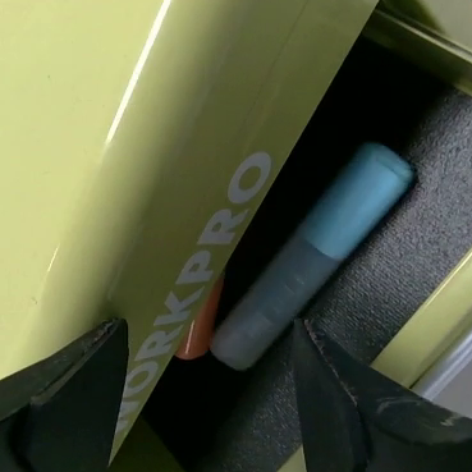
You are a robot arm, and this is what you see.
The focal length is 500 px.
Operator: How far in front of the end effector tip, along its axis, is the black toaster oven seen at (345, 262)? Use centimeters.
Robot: I don't see the black toaster oven anywhere in the frame.
Operator: Does the end effector need a leftward or rightward shift to align with the light-blue marker seen at (319, 262)?
Robot: right
